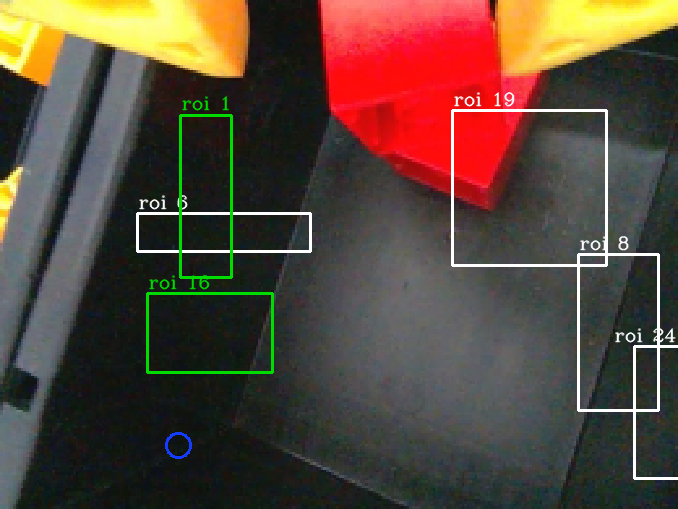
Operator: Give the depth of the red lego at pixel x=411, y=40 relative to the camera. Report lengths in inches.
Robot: 3.3 inches.
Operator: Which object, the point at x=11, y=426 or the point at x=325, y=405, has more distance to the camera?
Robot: The point at x=325, y=405.
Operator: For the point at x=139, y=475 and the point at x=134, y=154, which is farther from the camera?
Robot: The point at x=139, y=475.
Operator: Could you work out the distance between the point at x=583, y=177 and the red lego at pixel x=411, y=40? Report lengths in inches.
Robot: 3.2 inches.
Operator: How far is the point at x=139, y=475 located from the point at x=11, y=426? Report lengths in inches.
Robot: 1.6 inches.
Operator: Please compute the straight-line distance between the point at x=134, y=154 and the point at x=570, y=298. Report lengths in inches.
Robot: 4.5 inches.
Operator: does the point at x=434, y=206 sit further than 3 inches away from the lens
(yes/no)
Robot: Yes.
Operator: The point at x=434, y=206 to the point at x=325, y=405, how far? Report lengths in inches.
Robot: 2.7 inches.
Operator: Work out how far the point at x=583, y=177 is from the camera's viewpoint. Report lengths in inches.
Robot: 5.6 inches.
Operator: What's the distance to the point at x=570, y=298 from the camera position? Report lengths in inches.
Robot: 5.5 inches.
